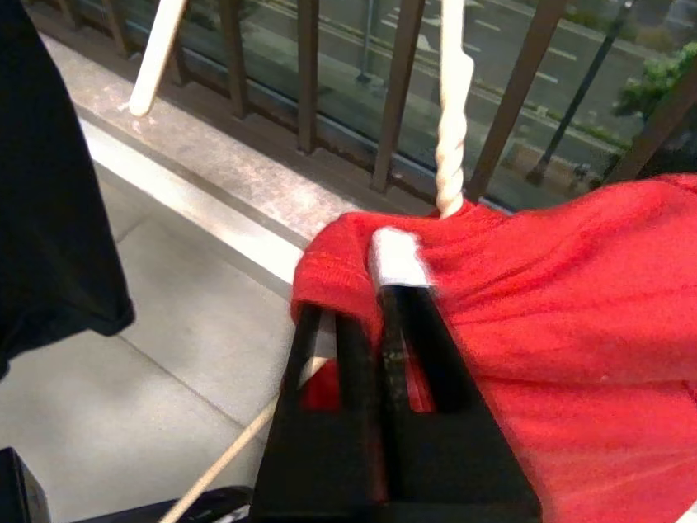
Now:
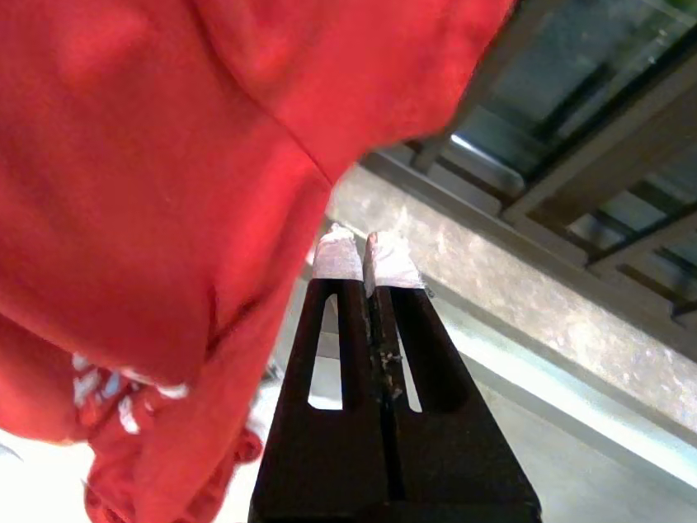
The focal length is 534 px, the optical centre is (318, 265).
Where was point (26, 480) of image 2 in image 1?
out of view
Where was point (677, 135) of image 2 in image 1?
out of view
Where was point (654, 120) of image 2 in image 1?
out of view
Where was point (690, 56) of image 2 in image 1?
out of view
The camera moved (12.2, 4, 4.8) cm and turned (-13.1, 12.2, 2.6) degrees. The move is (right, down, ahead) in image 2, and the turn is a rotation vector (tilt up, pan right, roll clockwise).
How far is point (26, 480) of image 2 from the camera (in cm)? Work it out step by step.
In image 1: out of view, so can't triangulate
Depth by eye: about 48.3 cm
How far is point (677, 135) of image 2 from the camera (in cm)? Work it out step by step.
In image 1: out of view, so can't triangulate
Depth by eye: about 50.1 cm
